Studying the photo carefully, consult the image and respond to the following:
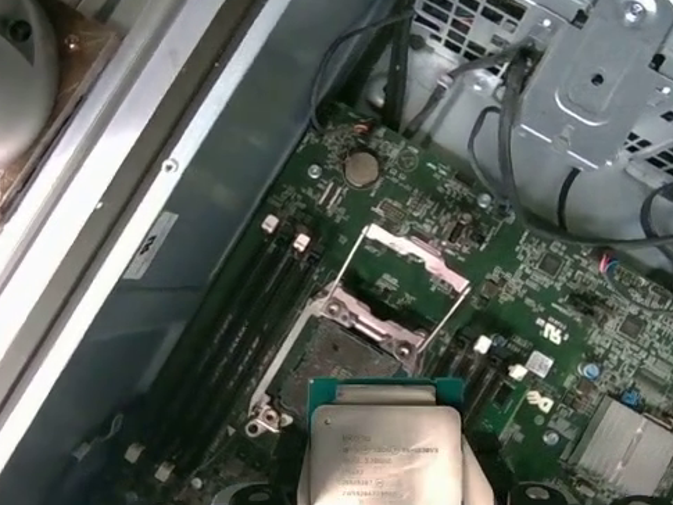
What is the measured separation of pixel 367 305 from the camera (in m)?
0.307

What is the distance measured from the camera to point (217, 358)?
1.054ft

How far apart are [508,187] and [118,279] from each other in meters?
0.192

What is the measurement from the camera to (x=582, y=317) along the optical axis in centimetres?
31.2

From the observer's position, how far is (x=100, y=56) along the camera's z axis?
0.350 metres

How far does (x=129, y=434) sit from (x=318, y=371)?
0.113 m

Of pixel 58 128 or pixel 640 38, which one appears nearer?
pixel 640 38

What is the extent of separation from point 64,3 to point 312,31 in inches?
8.03

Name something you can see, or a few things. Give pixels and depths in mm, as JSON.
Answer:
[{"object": "cpu cover", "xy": [401, 274], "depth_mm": 319}]

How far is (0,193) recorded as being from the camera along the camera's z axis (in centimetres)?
35.0

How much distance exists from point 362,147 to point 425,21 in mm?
81

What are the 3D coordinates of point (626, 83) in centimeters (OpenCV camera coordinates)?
(12.9, -7.5, 23.7)

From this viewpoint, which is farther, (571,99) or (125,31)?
(125,31)

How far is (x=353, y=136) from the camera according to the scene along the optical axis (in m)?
0.325

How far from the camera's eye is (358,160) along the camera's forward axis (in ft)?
1.043

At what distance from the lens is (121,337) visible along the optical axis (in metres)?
0.247

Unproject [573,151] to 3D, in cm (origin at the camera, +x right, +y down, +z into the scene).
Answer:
(10.4, -4.4, 23.7)

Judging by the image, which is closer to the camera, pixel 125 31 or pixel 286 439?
pixel 286 439
